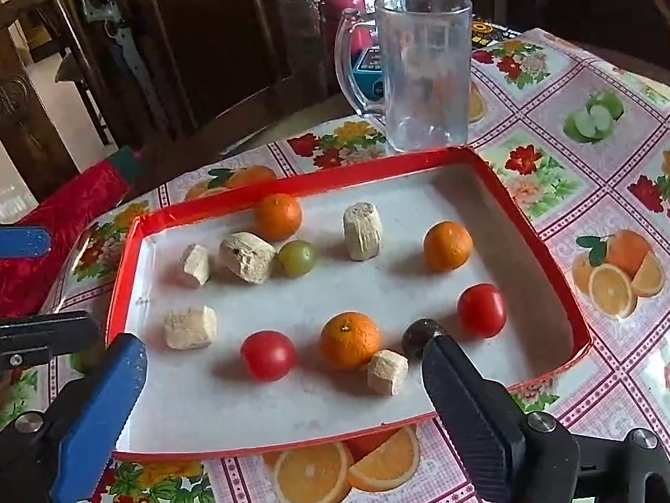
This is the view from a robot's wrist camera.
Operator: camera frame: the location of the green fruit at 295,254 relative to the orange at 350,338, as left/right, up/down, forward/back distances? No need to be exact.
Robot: 30 mm to the left, 45 mm up, 60 mm forward.
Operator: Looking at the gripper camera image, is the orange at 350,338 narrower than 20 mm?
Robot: No.
